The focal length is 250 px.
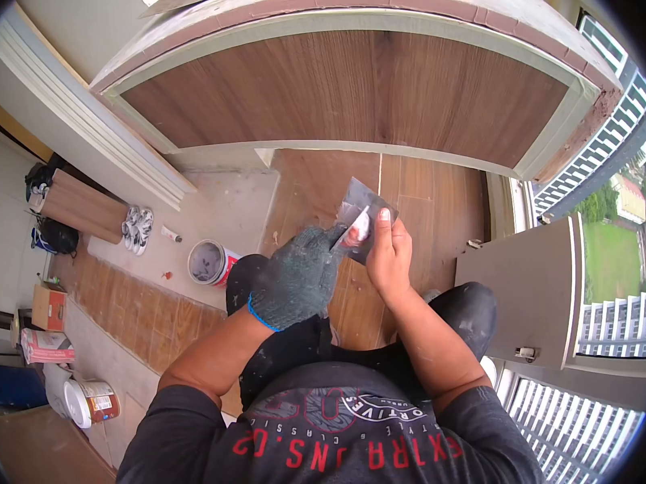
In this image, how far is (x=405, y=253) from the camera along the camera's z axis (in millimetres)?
326

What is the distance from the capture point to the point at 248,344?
311 millimetres

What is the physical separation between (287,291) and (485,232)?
894mm

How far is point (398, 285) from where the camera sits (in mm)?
323

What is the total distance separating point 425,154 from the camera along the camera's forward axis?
328 mm

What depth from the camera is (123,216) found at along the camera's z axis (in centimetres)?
115.9

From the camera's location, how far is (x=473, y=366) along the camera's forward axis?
0.973 feet

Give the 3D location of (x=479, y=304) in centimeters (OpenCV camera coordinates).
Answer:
(28.6, 11.0, 37.4)

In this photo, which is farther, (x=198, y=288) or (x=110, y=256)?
(x=110, y=256)

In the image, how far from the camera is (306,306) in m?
0.292

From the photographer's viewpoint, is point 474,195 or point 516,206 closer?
point 516,206

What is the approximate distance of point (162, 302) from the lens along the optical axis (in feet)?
3.306

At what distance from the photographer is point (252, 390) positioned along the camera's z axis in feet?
1.468

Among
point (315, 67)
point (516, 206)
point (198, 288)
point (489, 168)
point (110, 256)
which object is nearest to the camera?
point (315, 67)

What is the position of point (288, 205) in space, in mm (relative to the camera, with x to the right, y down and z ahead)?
(-141, -150, 1011)

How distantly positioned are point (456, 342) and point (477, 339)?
3.40 inches

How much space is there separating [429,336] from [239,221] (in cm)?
91.0

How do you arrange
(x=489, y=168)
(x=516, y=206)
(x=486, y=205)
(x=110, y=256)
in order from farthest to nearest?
(x=110, y=256) → (x=486, y=205) → (x=516, y=206) → (x=489, y=168)

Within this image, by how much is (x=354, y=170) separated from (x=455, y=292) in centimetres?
34.0

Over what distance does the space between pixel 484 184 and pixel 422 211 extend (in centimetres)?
33.3

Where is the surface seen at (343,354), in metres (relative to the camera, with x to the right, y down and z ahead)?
(0.043, 0.220, 0.448)

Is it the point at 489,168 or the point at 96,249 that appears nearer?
the point at 489,168

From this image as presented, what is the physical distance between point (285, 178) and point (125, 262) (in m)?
1.073
